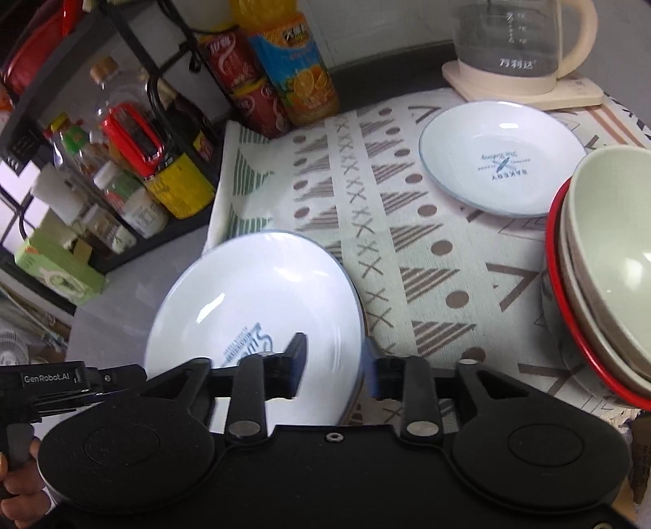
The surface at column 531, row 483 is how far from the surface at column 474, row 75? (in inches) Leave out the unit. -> 15
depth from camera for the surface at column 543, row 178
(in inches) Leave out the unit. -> 9
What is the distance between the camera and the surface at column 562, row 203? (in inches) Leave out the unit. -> 5
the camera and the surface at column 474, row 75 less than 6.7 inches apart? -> No.
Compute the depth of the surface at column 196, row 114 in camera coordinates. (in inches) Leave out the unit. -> 13
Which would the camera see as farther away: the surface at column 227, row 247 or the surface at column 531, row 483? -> surface at column 227, row 247
